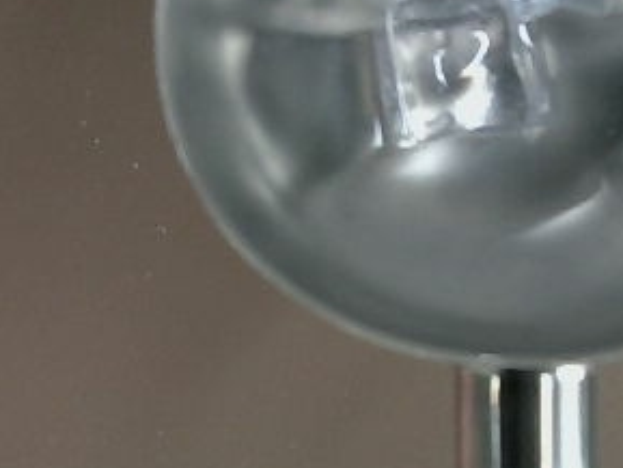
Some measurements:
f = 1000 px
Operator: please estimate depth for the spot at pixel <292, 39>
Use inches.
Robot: The camera is 5.5 inches from the spot at pixel <292, 39>.
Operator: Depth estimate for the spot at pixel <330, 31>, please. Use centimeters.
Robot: The spot at pixel <330, 31> sits about 13.9 centimeters away.
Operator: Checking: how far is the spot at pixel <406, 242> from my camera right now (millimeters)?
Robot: The depth is 135 millimeters.
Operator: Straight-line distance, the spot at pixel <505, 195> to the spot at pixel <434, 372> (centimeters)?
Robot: About 16.0 centimeters apart.
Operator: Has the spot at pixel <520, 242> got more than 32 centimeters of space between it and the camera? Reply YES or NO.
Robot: NO
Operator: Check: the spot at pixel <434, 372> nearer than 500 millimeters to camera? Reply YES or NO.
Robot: YES
